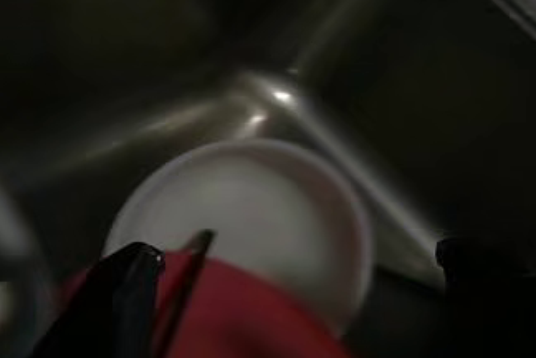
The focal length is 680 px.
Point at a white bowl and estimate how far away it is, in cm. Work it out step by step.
Pixel: (247, 224)
Endpoints: (144, 181), (375, 260)
Apparent size = √((375 − 144)² + (260 − 181)²) = 244 px
True size ≈ 14.3 cm
Distance = focal length × true size ÷ apparent size = 680 × 14.3 ÷ 244 = 39.9 cm
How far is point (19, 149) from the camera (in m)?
0.38
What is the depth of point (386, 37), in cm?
50.5
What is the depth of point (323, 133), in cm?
53.8
